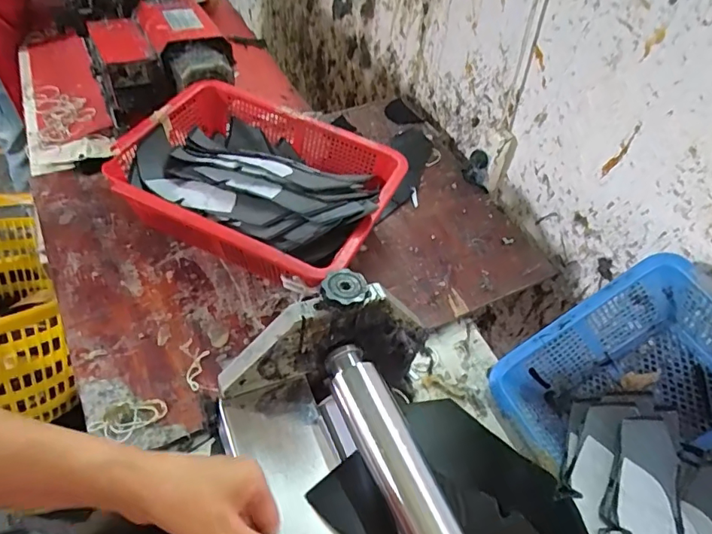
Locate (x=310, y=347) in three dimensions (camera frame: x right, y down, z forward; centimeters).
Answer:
(-4.3, 7.6, 47.0)

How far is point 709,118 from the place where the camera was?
0.584 metres

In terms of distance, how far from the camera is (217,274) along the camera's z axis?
0.745 m

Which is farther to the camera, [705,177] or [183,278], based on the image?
[183,278]

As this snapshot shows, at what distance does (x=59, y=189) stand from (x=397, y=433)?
709 millimetres

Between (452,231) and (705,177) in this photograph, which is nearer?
(705,177)

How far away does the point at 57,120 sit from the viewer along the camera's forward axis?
0.943 m

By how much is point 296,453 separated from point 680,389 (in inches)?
21.01

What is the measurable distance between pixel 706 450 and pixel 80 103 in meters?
1.201

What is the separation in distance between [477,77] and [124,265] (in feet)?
2.277

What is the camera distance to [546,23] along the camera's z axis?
748 mm

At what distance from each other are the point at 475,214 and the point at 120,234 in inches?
23.81

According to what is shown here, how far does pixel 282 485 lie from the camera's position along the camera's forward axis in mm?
424

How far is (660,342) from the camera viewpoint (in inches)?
27.30

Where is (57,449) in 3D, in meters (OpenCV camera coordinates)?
(-0.180, 0.110, 0.298)

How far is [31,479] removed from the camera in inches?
11.57

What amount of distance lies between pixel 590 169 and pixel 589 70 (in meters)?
0.143

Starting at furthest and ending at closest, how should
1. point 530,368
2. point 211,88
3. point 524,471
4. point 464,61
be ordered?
1. point 464,61
2. point 211,88
3. point 530,368
4. point 524,471

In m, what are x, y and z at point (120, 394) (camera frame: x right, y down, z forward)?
(-0.290, 0.157, 0.608)

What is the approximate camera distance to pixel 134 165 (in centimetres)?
72.3

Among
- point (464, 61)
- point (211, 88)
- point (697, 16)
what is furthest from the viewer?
point (464, 61)

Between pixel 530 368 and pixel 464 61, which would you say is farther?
pixel 464 61

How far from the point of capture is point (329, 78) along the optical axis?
4.858 ft
